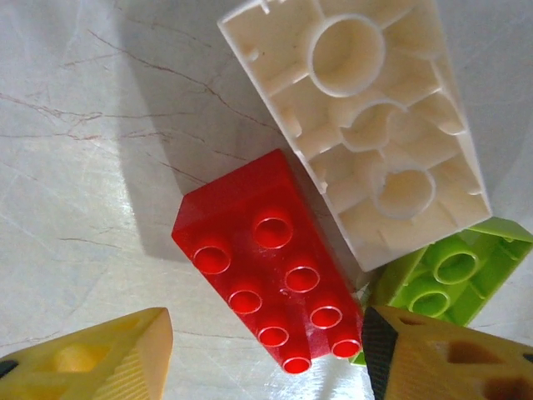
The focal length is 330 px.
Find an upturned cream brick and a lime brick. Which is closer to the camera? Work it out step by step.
Upturned cream brick: pixel (358, 125), depth ≈ 6.8 cm
Lime brick: pixel (450, 279), depth ≈ 9.9 cm
Depths: 6.8 < 9.9
Closer: upturned cream brick
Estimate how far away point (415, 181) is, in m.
0.070
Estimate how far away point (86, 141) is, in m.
0.085
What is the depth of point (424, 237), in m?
0.077
